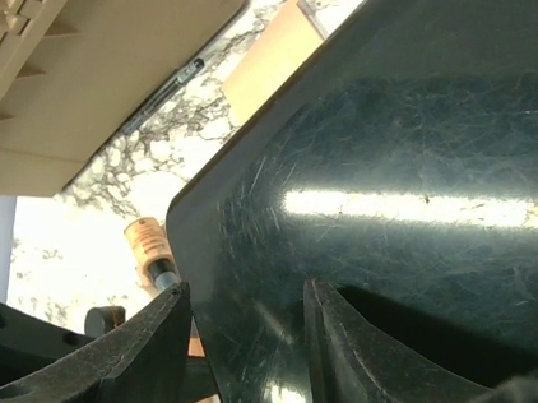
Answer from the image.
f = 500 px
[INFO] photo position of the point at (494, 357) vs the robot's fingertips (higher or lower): lower
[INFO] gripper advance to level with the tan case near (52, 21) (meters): 0.282
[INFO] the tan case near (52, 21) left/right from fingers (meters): left 0.158
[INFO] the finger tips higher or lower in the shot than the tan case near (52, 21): lower
